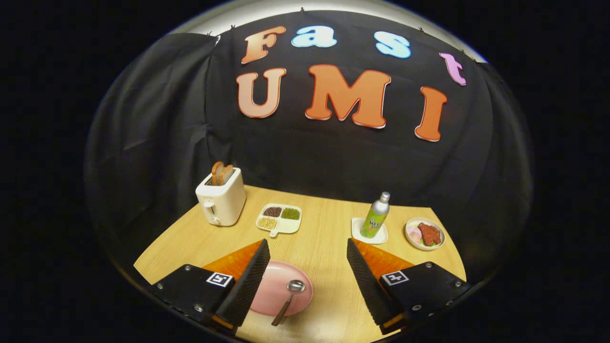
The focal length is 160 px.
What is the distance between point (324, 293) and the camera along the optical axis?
0.28 meters

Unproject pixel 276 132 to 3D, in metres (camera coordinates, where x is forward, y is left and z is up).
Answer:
(0.727, 0.156, 0.254)

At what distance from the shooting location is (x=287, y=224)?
1.753 ft

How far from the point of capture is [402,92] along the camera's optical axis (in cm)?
48.1

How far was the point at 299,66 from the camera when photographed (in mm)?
536

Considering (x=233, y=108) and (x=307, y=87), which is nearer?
(x=307, y=87)

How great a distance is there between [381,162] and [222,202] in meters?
0.68

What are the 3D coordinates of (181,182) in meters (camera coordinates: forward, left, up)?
(0.772, 0.827, -0.033)

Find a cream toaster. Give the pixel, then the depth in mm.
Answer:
(221, 200), 441 mm

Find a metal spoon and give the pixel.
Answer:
(289, 300)

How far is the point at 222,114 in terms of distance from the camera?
0.74 m

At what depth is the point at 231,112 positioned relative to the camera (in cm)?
72.6

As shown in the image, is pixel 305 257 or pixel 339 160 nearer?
pixel 305 257

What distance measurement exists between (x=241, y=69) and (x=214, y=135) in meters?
0.49

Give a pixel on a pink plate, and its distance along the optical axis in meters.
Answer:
(271, 290), 0.278 meters

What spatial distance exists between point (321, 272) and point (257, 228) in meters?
0.28

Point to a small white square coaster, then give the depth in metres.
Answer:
[381, 237], 0.471 metres

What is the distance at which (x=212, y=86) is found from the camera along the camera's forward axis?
0.65 meters

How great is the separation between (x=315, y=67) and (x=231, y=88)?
0.47m

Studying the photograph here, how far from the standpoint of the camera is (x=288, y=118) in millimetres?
677

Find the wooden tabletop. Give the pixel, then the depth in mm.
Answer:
(324, 248), 445 mm

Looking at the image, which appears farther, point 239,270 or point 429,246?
point 429,246

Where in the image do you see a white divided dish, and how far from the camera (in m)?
(279, 219), 0.554 m
